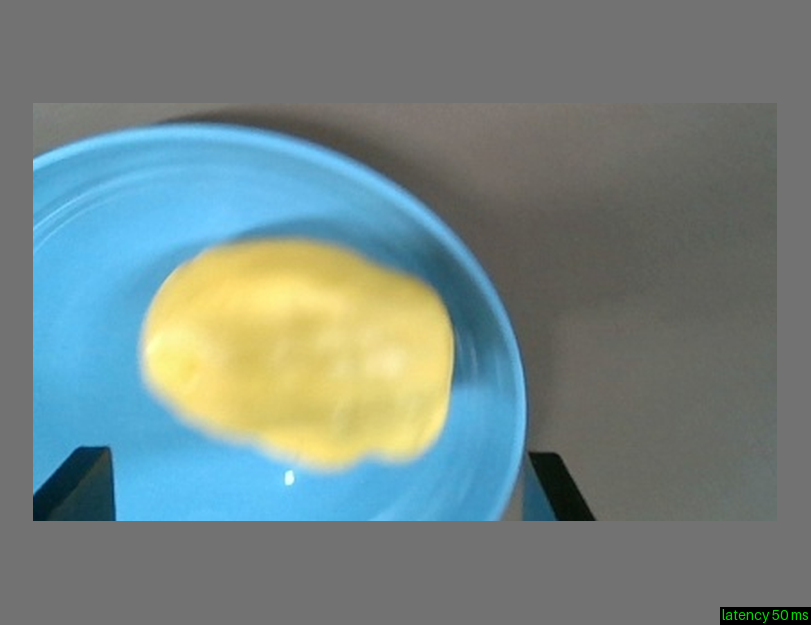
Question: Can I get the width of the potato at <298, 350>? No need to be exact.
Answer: 60 mm

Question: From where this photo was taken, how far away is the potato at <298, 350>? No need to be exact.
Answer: 183 mm

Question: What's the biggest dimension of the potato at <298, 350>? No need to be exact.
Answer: 87 mm

